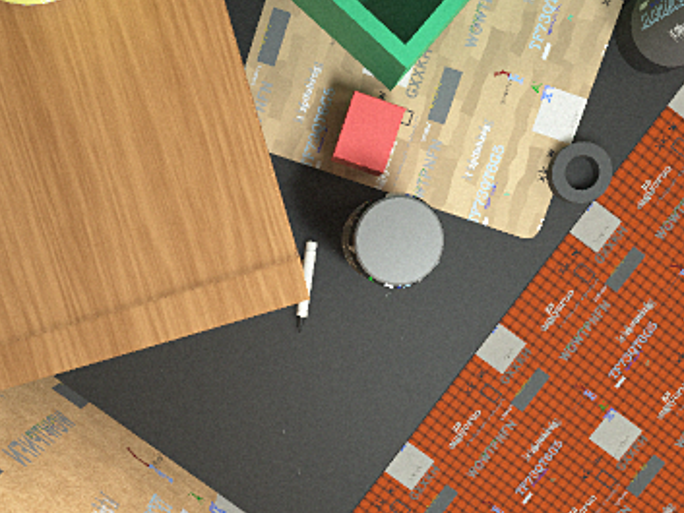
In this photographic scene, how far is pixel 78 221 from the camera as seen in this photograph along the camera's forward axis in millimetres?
369

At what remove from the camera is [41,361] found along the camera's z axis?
0.369 metres

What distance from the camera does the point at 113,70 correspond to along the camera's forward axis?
0.369 m

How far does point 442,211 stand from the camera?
2.902 ft

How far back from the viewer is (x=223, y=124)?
372 mm

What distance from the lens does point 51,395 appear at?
81.2 cm

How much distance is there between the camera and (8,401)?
72.9 cm
